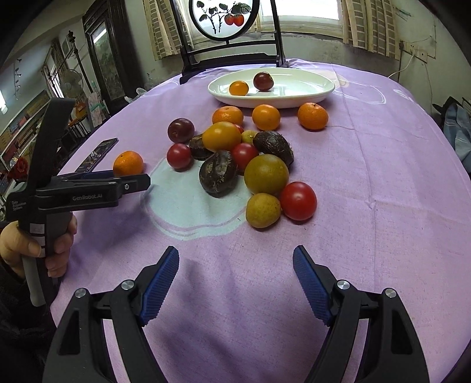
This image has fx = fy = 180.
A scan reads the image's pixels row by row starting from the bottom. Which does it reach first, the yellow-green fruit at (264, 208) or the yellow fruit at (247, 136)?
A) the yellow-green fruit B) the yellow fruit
A
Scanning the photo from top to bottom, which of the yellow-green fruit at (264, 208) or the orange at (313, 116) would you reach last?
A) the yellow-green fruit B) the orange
A
